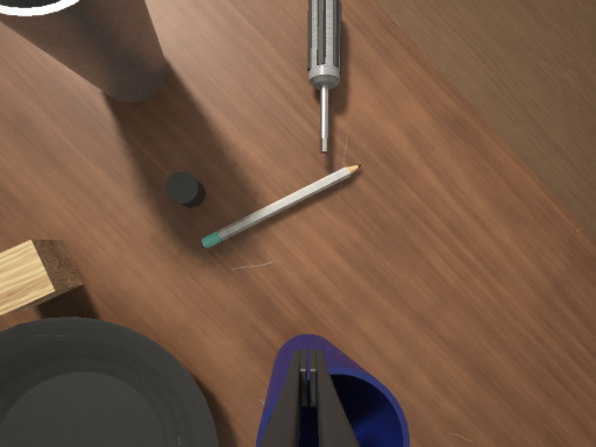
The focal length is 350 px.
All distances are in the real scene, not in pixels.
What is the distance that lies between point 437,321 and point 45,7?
285 mm

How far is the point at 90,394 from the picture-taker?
0.23 meters

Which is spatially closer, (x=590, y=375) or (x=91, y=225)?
(x=91, y=225)

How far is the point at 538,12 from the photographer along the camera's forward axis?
124.3cm

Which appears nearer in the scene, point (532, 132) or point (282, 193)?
point (282, 193)

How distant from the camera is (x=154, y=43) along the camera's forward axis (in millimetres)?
213

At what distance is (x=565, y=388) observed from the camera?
0.27 meters

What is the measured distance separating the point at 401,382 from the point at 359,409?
65 mm

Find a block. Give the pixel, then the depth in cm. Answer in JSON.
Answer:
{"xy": [35, 274], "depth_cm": 20.8}

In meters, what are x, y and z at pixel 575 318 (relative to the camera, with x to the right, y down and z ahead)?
(0.215, 0.074, 0.275)

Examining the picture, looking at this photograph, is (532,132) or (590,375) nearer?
(590,375)

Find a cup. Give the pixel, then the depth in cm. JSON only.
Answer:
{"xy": [353, 392], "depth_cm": 22.1}

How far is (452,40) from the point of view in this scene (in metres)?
1.21

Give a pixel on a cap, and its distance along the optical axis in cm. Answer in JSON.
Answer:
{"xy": [185, 190], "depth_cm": 22.3}

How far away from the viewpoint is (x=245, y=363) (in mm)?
249

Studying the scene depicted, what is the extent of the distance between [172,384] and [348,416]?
11.3 centimetres

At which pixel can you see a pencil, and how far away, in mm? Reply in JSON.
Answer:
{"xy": [278, 206], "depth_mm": 249}

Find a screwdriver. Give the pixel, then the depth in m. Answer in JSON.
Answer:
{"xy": [324, 55], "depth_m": 0.241}

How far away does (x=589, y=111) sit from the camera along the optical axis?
124.4 cm

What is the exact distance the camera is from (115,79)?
20.8cm

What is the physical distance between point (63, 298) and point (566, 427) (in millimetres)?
379

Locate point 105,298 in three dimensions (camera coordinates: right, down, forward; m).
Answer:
(-0.132, 0.051, 0.242)
